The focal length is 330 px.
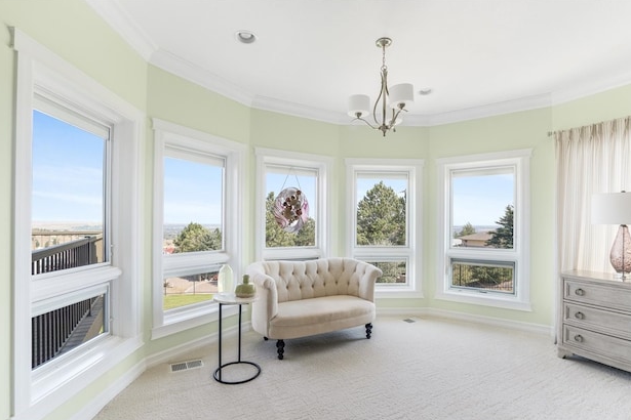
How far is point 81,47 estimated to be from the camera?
2131 mm

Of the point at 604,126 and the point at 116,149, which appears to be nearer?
the point at 116,149

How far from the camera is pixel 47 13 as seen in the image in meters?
1.86

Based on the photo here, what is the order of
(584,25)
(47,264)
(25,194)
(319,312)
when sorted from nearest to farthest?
(25,194), (47,264), (584,25), (319,312)

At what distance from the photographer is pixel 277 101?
4.14m

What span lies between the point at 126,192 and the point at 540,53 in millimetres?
3737

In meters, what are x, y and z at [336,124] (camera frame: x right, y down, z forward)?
(0.29, -1.19, 4.65)

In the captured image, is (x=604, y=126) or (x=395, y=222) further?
(x=395, y=222)

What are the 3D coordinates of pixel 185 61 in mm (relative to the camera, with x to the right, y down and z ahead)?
(-1217, -1384, 3126)

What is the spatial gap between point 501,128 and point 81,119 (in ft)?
14.6

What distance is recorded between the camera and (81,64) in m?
2.13

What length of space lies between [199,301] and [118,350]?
1.11m

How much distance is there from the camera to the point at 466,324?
4274 mm

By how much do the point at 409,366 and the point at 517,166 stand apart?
2.87 metres

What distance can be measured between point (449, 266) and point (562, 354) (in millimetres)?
1656

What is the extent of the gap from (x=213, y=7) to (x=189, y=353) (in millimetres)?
3025

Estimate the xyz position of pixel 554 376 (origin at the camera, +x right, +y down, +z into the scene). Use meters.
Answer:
(2.05, 1.43, 2.83)

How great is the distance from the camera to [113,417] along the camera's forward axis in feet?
7.21

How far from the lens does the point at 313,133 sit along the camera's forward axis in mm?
4492

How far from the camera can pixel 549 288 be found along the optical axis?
389 centimetres

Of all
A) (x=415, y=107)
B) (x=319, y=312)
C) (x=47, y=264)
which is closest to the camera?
(x=47, y=264)

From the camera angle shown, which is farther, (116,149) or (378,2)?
(116,149)

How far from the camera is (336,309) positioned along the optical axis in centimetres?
347
